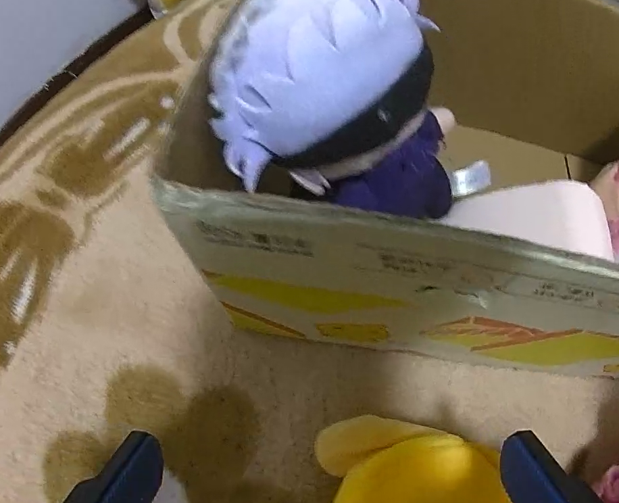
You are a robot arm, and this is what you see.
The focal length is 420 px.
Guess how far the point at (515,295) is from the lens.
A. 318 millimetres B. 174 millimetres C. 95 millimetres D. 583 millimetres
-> C. 95 millimetres
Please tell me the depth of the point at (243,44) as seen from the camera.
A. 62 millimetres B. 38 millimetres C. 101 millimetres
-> C. 101 millimetres
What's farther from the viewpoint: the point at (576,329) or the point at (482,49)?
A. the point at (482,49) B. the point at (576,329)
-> A. the point at (482,49)
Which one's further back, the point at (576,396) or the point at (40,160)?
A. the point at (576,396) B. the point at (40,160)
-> B. the point at (40,160)
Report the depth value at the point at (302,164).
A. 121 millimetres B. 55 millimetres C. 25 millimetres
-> A. 121 millimetres
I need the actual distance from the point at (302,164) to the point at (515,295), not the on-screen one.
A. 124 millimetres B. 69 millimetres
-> B. 69 millimetres
